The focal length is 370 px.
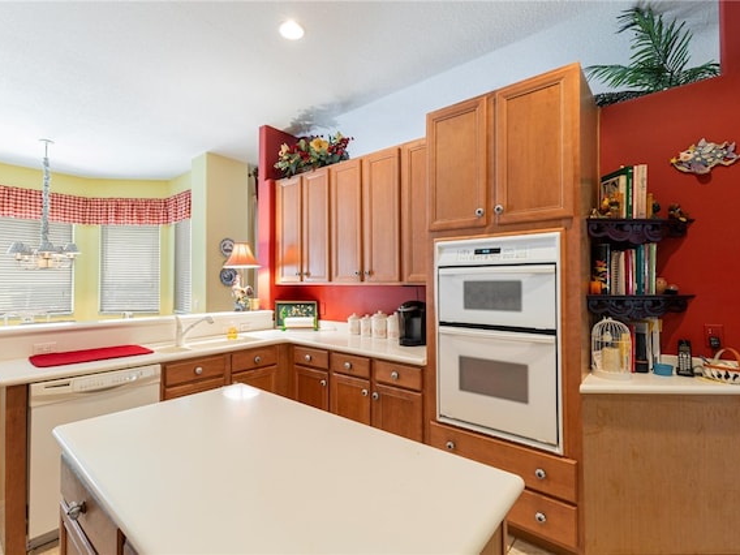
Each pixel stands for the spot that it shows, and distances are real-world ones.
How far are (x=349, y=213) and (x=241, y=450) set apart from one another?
88.8 inches

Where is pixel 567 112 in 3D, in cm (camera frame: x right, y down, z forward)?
(93, -78, 176)

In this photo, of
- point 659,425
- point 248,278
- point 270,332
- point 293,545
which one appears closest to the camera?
point 293,545

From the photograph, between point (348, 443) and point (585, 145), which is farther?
point (585, 145)

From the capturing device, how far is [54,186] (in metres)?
4.94

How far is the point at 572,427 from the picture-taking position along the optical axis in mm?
1750

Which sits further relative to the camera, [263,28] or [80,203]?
[80,203]

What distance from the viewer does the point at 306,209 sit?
3316 millimetres

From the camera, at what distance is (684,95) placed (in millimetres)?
1926

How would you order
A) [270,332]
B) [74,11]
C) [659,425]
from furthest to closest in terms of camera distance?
[270,332] → [74,11] → [659,425]

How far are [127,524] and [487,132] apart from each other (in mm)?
2102

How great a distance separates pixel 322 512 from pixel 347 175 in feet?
8.65

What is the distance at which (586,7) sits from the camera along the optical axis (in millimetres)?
2042

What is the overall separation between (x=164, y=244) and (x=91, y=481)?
5255 mm

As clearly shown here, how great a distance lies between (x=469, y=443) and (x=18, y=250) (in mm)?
4862

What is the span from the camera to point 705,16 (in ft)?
6.62

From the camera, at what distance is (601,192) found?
206cm

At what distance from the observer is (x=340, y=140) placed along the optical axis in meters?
3.33

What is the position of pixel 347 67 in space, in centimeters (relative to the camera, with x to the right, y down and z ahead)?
(-16, -148, 261)

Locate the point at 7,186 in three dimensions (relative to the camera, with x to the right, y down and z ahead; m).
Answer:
(-4.40, -1.10, 4.51)

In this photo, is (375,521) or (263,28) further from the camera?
(263,28)

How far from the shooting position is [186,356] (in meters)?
2.42

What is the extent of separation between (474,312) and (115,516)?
1.72 m
